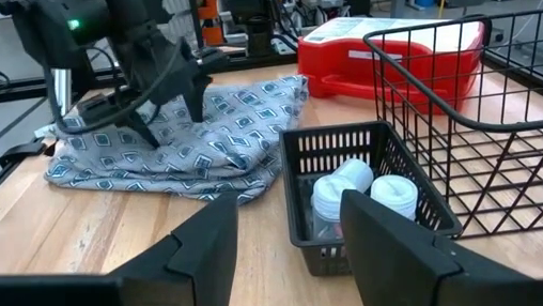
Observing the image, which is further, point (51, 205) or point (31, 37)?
point (51, 205)

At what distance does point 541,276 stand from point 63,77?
0.709 m

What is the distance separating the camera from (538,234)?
0.292 m

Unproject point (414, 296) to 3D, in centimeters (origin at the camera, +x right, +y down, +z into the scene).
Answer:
(2.7, 2.7, 6.8)

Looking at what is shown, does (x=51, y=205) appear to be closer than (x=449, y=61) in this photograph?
Yes

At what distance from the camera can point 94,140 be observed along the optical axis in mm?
403

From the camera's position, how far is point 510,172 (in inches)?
14.09

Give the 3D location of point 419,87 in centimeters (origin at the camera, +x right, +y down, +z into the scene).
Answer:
(10.8, -4.8, 26.0)

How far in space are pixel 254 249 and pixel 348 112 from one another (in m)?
0.266

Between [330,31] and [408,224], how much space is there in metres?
0.507

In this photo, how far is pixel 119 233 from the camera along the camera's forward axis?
336mm

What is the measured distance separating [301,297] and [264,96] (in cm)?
27.2

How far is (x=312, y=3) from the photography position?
221.2 centimetres

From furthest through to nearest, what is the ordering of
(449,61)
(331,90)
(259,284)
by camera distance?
(331,90), (449,61), (259,284)

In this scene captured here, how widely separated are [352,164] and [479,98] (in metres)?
0.230

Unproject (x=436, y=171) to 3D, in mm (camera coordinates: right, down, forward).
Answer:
(169, 19, 367)

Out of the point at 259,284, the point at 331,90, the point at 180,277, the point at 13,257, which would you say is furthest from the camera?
the point at 331,90

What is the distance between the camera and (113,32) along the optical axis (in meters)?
0.343

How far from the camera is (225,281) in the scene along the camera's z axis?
8.5 centimetres

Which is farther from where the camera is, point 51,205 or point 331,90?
point 331,90

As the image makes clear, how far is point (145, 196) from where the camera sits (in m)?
0.381

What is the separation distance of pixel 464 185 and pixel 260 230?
0.670 ft

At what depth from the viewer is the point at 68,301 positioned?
36mm
